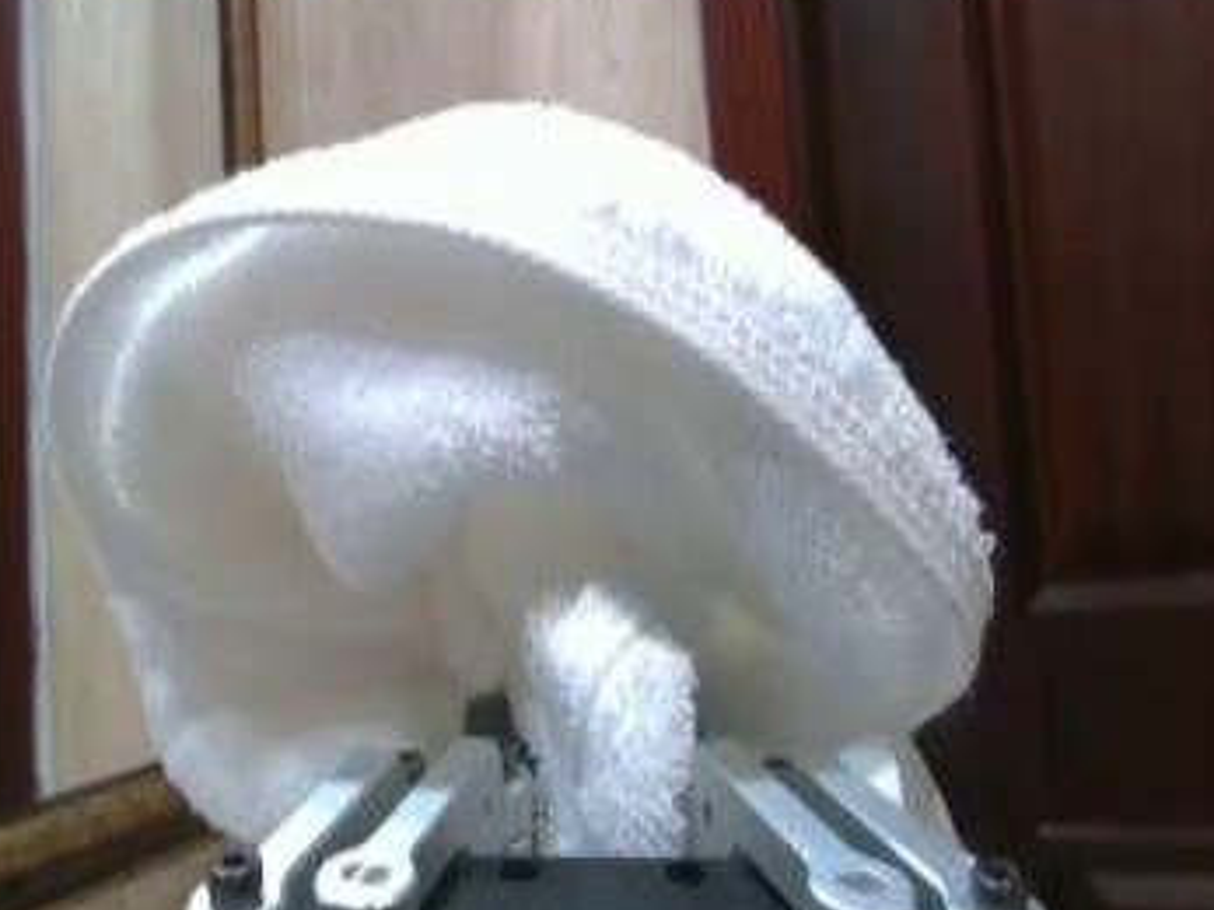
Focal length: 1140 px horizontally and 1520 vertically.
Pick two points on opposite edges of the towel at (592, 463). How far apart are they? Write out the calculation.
True size ≈ 13.6 cm
Edges: (123, 632), (887, 358)
Size in pixels = √((887 − 123)² + (632 − 358)²) = 812 px
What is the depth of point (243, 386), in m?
0.181
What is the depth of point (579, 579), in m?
0.177
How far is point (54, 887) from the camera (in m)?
0.719
